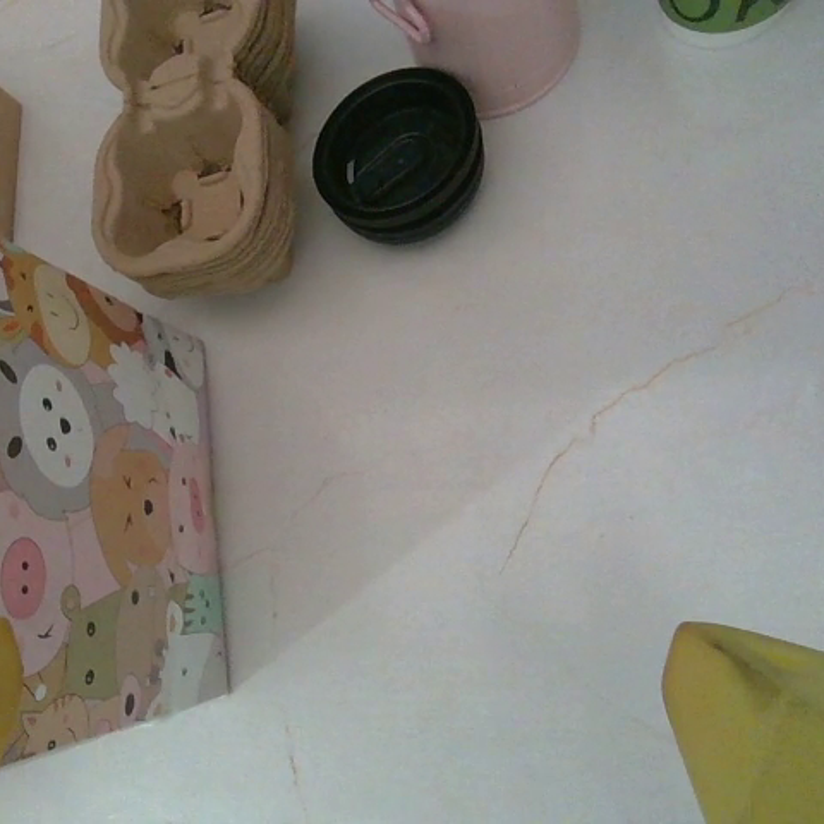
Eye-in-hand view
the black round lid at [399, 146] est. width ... 89 mm
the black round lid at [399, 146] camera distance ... 369 mm
